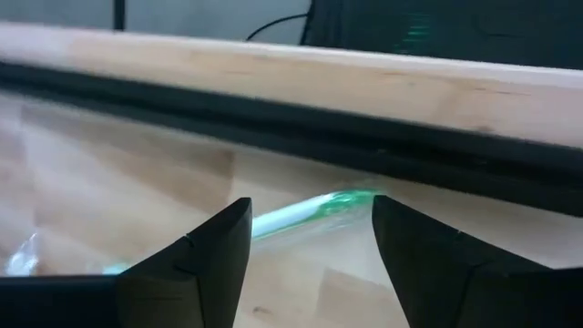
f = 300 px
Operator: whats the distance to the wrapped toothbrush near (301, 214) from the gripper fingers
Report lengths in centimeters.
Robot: 2.5 cm
